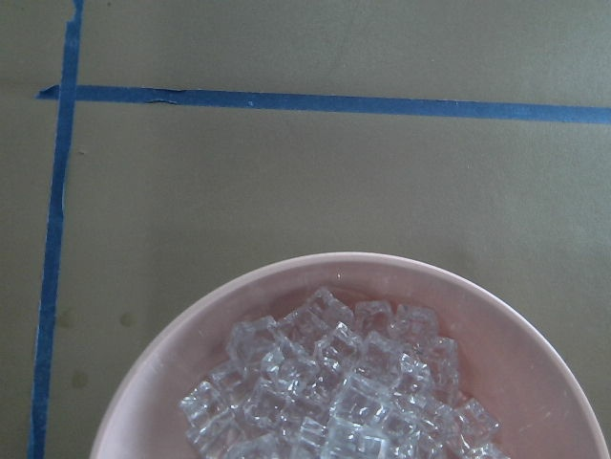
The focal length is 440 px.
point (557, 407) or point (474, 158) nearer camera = point (557, 407)
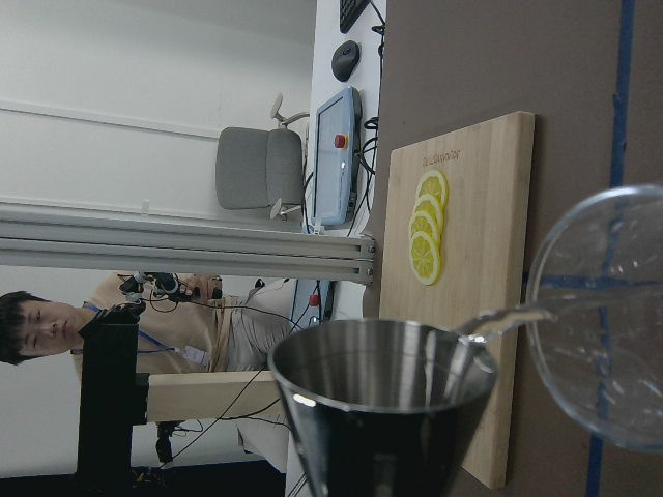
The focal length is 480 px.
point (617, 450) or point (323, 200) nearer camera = point (617, 450)
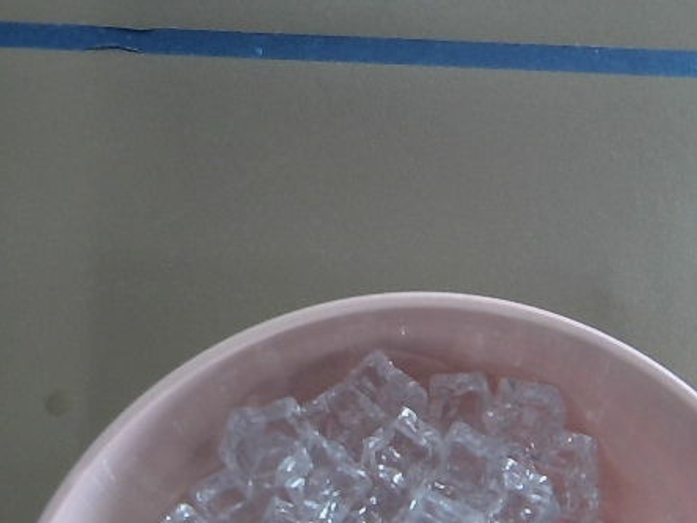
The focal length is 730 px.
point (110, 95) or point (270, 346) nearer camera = point (270, 346)
